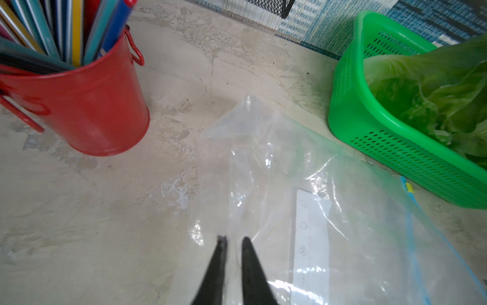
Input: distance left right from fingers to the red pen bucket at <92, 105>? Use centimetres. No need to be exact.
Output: Left: 11 centimeters.
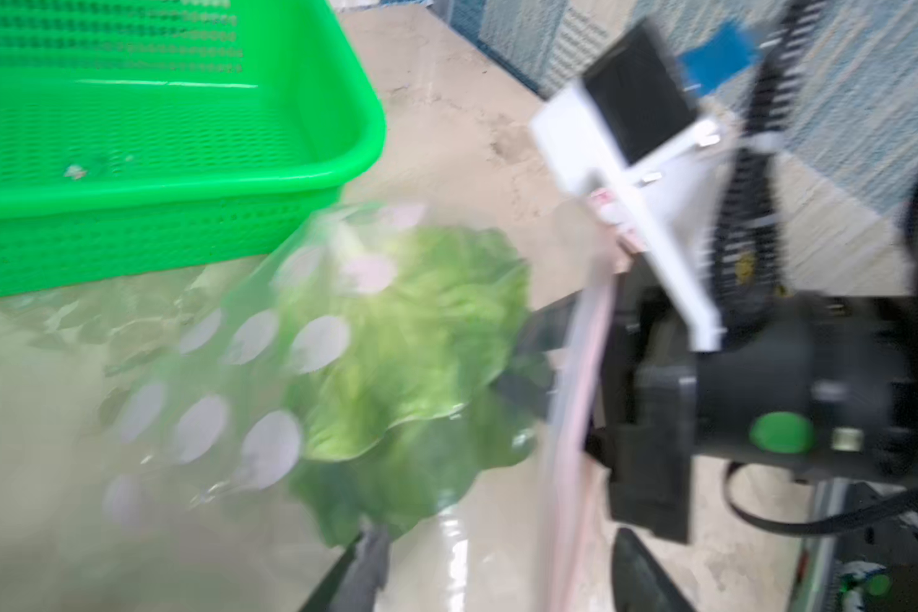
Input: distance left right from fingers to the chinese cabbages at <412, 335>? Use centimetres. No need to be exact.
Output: Left: 4 centimeters.
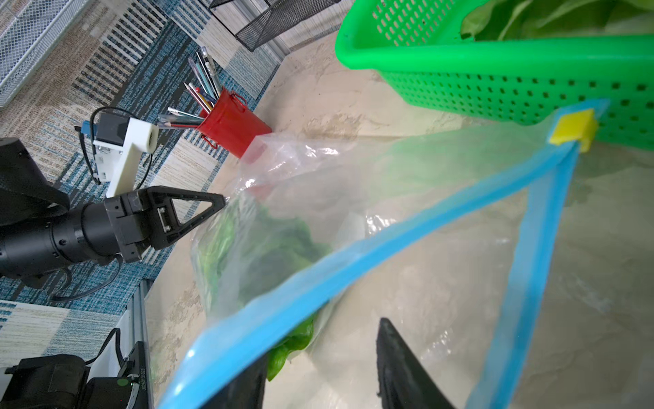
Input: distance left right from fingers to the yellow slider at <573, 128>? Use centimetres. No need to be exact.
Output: Right: 12 centimeters.
